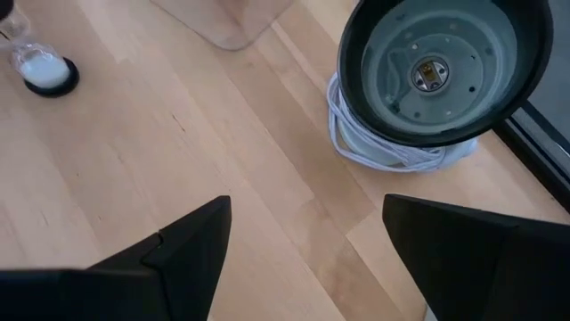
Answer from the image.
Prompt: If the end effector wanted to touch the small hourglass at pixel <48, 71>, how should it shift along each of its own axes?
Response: Left 23.4 cm, then up 3.9 cm, then forward 18.6 cm.

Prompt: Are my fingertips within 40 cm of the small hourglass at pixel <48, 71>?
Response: Yes.

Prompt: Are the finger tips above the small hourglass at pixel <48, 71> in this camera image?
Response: No.

